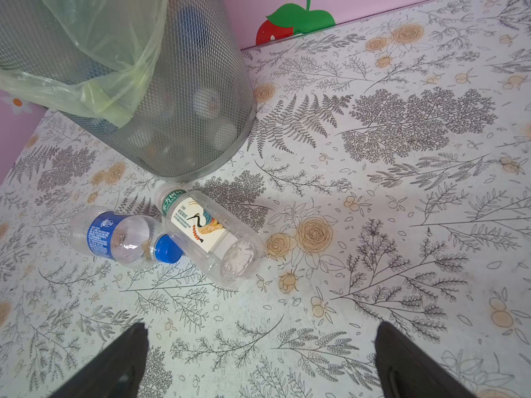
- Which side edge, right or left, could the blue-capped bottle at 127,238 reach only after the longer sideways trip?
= right
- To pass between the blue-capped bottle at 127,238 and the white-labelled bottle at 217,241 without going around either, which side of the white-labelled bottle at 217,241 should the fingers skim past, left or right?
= left
